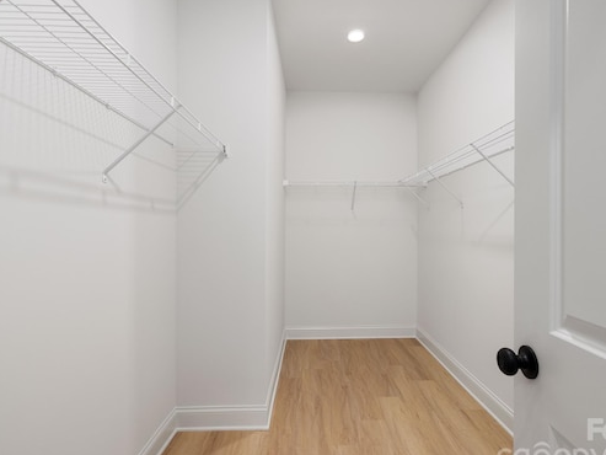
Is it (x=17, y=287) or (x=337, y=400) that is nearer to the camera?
(x=17, y=287)

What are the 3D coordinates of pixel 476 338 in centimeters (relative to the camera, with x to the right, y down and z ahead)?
(113, 73, 215)

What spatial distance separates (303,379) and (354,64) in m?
2.56

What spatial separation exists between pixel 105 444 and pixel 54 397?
361 mm

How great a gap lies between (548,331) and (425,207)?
8.74 feet

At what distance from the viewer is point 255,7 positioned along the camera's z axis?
1870mm

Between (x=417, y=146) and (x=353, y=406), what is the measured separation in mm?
2483

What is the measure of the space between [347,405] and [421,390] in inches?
22.0

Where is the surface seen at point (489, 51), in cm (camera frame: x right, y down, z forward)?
(113, -106, 198)

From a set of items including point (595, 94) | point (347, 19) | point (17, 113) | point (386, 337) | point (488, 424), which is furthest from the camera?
point (386, 337)

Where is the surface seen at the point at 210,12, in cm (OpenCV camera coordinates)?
(-49, -116, 186)

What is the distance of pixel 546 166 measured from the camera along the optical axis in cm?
60

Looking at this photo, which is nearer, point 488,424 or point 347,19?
point 488,424

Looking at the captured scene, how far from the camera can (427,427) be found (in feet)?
6.00

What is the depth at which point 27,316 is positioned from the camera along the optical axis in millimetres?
934

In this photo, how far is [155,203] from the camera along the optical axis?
164 cm

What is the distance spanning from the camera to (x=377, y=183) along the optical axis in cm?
318

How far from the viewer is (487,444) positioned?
1.67m

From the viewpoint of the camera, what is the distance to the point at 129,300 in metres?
1.42

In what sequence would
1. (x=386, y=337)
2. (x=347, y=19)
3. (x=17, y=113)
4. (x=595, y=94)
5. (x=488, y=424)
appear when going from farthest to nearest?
1. (x=386, y=337)
2. (x=347, y=19)
3. (x=488, y=424)
4. (x=17, y=113)
5. (x=595, y=94)

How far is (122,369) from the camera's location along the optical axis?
136 centimetres

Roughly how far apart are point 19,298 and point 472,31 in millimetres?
2736
